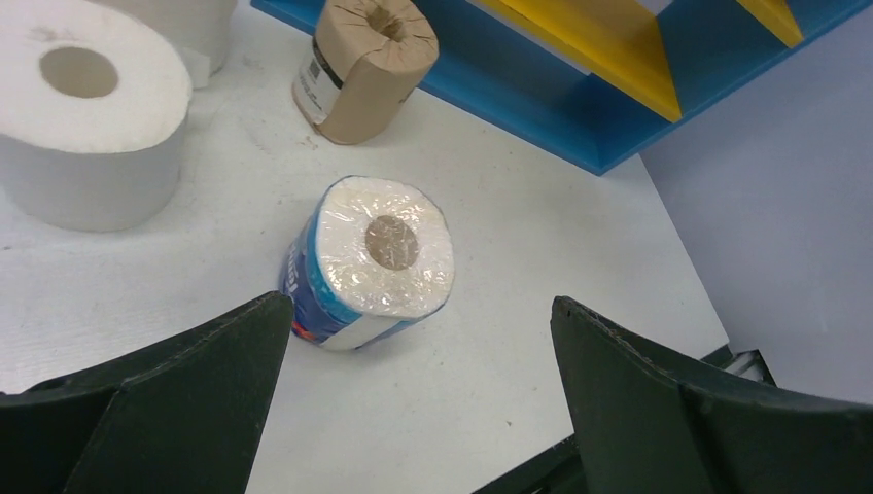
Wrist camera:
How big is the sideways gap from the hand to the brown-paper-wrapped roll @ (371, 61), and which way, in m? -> The lateral offset of the brown-paper-wrapped roll @ (371, 61) from the gripper fingertips is 0.049 metres left.
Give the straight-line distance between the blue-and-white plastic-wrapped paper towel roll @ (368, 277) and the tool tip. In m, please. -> Measured at the fingertips, my distance to the blue-and-white plastic-wrapped paper towel roll @ (368, 277) is 0.140 metres.
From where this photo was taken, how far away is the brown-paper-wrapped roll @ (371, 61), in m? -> The depth of the brown-paper-wrapped roll @ (371, 61) is 0.360 metres.
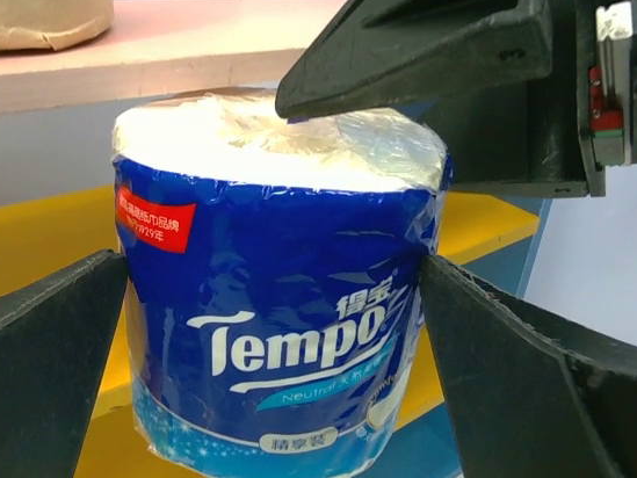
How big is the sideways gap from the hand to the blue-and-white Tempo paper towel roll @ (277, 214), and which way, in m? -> The lateral offset of the blue-and-white Tempo paper towel roll @ (277, 214) from the gripper fingertips is 0.003 metres right.
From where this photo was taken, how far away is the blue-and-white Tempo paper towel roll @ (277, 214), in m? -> The depth of the blue-and-white Tempo paper towel roll @ (277, 214) is 0.113 metres.
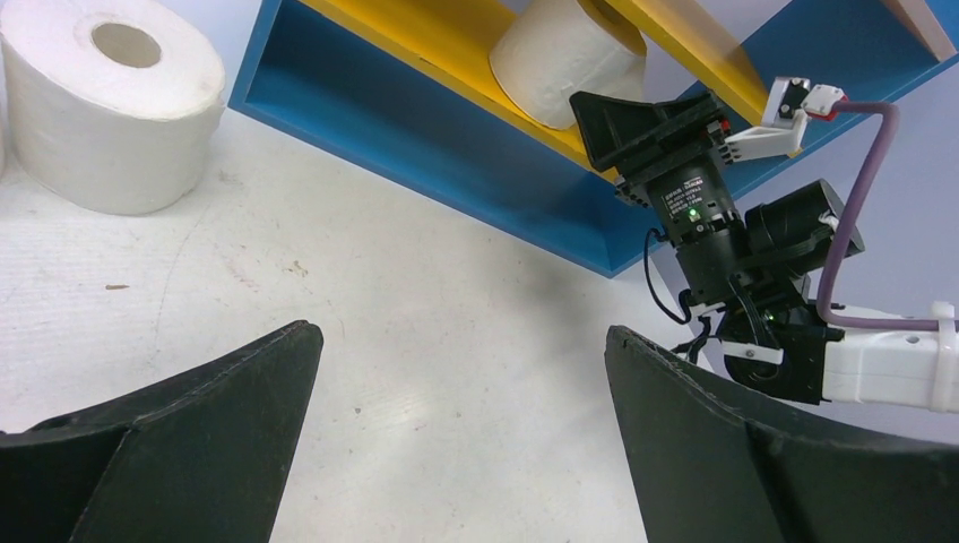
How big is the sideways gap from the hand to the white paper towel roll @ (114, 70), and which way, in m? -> The lateral offset of the white paper towel roll @ (114, 70) from the gripper fingertips is 0.209 metres left.
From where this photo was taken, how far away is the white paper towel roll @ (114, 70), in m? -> The depth of the white paper towel roll @ (114, 70) is 0.283 metres.
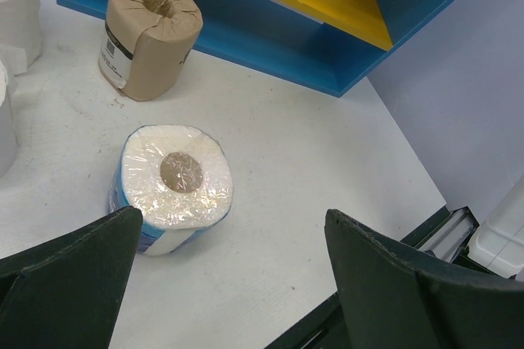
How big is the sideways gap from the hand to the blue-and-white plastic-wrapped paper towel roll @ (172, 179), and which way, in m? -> The lateral offset of the blue-and-white plastic-wrapped paper towel roll @ (172, 179) from the gripper fingertips is 0.057 metres left.
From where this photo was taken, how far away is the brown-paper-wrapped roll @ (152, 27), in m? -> The depth of the brown-paper-wrapped roll @ (152, 27) is 0.335 metres.
